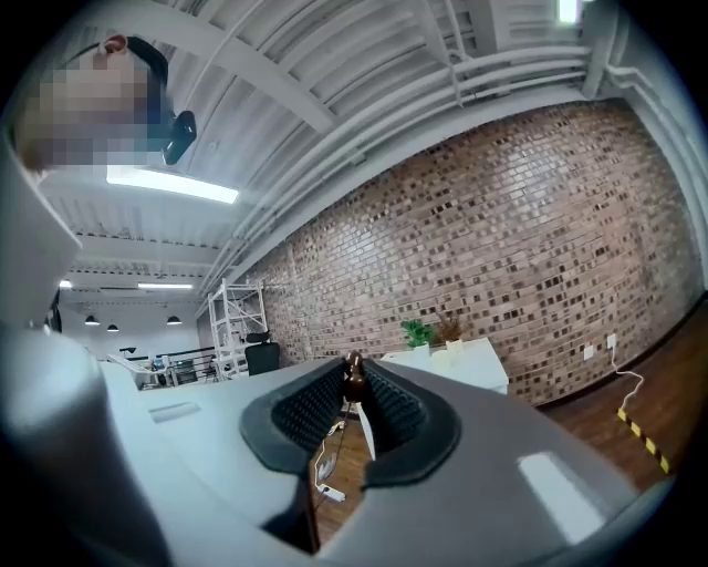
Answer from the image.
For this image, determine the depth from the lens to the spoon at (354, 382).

The depth is 0.09 meters.

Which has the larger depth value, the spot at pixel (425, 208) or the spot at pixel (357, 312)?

The farther one is the spot at pixel (357, 312).

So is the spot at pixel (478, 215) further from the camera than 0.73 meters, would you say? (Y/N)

Y

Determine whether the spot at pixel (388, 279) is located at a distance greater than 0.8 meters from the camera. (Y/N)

Y

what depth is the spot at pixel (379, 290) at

1.42 meters, roughly.

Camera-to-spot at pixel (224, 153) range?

It's roughly 1.24 meters from the lens.

